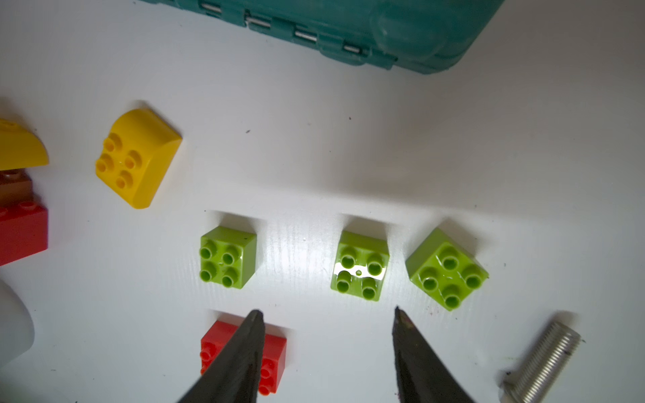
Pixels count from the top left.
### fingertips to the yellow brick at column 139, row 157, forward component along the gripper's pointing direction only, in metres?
0.077

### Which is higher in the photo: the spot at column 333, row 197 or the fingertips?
the spot at column 333, row 197

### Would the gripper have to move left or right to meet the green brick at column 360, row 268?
right

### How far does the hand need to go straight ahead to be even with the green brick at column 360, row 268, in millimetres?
44

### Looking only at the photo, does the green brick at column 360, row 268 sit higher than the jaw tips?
yes

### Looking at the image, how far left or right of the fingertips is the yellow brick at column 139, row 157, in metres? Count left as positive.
0.123

